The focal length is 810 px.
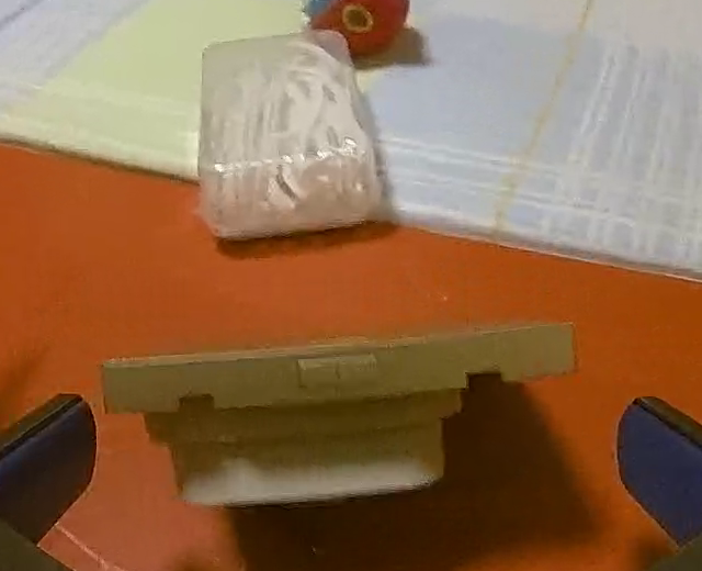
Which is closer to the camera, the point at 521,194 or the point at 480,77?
the point at 521,194

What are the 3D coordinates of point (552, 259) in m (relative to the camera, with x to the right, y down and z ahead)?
(0.064, -0.008, 0.256)

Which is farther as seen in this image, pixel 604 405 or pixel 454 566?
pixel 604 405

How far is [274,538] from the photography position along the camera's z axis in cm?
19.4

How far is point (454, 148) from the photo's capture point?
0.972 ft

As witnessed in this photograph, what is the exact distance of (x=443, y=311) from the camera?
0.797 ft

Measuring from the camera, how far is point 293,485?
0.137 meters

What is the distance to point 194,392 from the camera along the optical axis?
0.126 m

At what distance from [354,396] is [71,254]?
0.580ft

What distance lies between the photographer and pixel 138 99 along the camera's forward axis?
1.109 ft

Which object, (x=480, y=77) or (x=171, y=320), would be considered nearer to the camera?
(x=171, y=320)

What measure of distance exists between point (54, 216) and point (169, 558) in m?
0.149

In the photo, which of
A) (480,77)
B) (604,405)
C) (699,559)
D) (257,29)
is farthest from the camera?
(257,29)

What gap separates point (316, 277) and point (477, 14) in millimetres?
179

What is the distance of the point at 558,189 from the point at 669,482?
17.4cm

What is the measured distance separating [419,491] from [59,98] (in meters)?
0.245

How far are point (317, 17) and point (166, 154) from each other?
0.281 ft

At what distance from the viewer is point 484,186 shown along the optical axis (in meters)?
0.280

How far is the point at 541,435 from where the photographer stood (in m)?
0.209

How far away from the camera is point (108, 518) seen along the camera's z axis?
0.651 ft

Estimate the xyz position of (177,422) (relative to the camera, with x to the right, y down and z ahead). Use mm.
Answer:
(-29, 23, 133)

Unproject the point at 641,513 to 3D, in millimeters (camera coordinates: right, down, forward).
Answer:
(71, 57, 190)

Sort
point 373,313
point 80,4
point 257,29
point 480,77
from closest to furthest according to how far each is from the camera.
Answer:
point 373,313, point 480,77, point 257,29, point 80,4
